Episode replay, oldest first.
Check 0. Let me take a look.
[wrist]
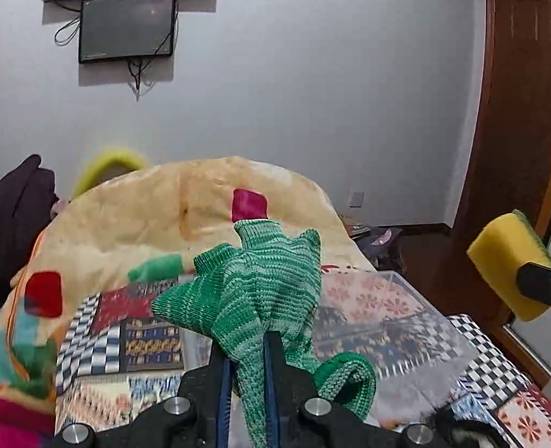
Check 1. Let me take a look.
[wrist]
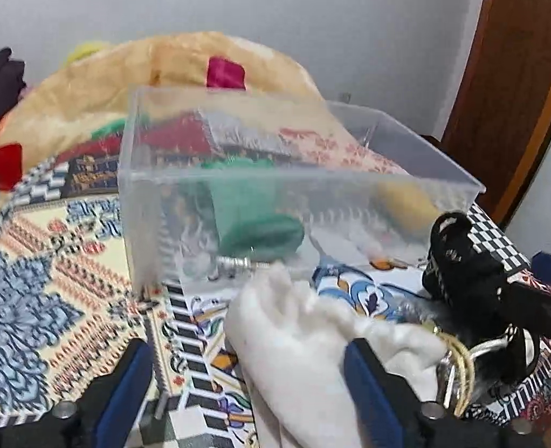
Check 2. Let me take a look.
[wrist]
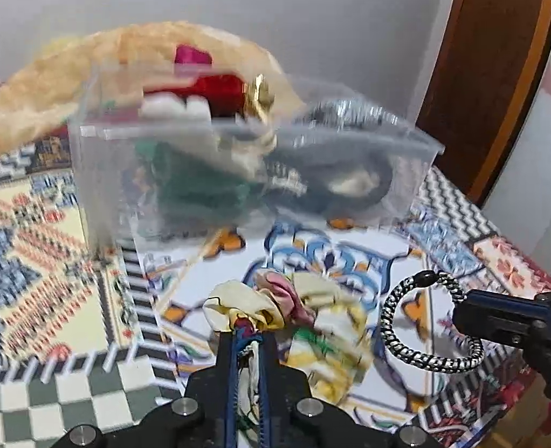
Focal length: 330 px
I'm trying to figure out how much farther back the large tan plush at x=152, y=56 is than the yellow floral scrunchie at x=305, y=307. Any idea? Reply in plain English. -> The large tan plush at x=152, y=56 is more remote from the camera than the yellow floral scrunchie at x=305, y=307 by 44.0 centimeters.
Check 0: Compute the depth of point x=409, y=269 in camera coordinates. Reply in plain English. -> From the lens, point x=409, y=269 is about 178.8 centimeters away.
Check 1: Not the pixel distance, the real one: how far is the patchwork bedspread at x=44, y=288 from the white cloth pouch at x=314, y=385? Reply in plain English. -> The patchwork bedspread at x=44, y=288 and the white cloth pouch at x=314, y=385 sit about 16.1 centimeters from each other.
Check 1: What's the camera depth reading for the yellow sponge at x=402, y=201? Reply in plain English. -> The yellow sponge at x=402, y=201 is at a depth of 20.3 centimeters.
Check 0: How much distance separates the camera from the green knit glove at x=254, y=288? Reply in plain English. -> As far as I can tell, the green knit glove at x=254, y=288 is 12.0 centimeters from the camera.
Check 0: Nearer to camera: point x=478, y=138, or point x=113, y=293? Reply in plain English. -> Of point x=478, y=138 and point x=113, y=293, nearest the camera position is point x=113, y=293.
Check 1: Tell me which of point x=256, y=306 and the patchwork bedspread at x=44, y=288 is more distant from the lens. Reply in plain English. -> Out of point x=256, y=306 and the patchwork bedspread at x=44, y=288, the one further from the camera is the patchwork bedspread at x=44, y=288.
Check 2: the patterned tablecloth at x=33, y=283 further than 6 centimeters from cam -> yes
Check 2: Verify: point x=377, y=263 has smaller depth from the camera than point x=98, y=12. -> yes
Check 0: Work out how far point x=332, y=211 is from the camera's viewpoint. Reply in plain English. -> The z-distance from the camera to point x=332, y=211 is 85.8 centimeters.
